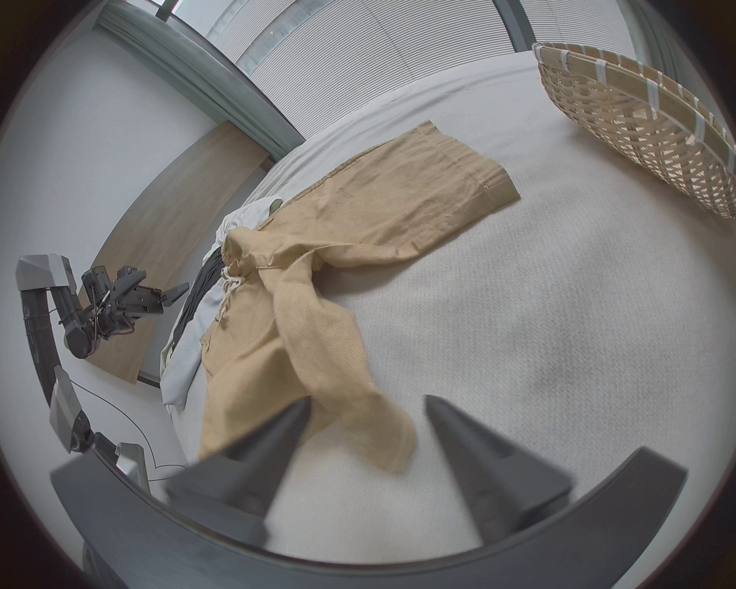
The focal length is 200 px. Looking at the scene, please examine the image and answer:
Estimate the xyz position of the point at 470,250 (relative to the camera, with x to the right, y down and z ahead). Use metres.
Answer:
(0.067, -0.029, 0.119)

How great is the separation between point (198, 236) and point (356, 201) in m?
0.99

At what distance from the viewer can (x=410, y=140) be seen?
0.23 meters

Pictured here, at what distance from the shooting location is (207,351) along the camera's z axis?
0.27 m

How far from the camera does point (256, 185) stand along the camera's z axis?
1.09 meters

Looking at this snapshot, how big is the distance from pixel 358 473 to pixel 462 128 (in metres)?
0.35

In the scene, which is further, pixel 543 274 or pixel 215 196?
pixel 215 196

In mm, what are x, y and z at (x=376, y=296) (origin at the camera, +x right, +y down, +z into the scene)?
(7, 1, 149)

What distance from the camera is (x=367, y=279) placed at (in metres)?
0.16

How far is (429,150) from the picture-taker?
0.640ft

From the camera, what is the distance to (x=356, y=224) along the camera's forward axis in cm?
20.5

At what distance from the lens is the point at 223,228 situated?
51.0cm

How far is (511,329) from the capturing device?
0.280ft

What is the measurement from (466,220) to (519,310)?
0.07 m

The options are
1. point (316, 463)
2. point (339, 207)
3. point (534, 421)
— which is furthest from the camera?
point (339, 207)

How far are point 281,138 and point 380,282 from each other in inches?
55.90

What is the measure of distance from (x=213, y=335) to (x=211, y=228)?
0.90 meters

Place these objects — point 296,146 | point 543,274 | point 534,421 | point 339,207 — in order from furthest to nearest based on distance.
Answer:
point 296,146, point 339,207, point 543,274, point 534,421

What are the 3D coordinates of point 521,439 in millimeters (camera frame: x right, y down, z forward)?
(68, 63, 61)

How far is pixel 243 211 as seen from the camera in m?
0.50

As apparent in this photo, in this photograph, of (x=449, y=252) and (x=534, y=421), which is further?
(x=449, y=252)

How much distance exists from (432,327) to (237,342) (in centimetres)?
25.7

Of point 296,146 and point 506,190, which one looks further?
point 296,146
